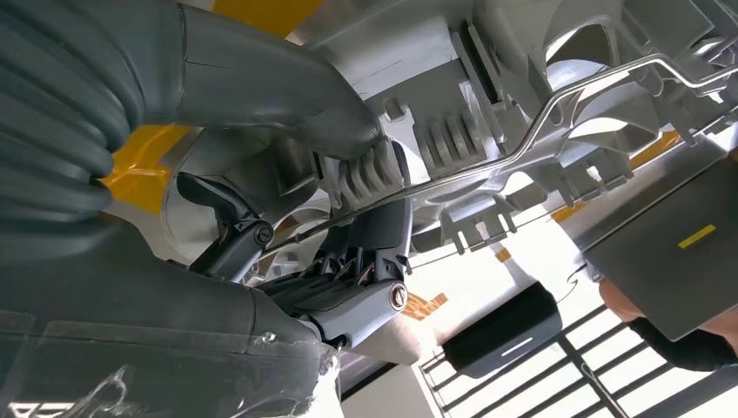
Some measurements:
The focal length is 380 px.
Input: How far off is the spot at pixel [488, 324] from whoever took this picture? Tell me briefly.
Output: The spot at pixel [488, 324] has a depth from the camera of 725mm.
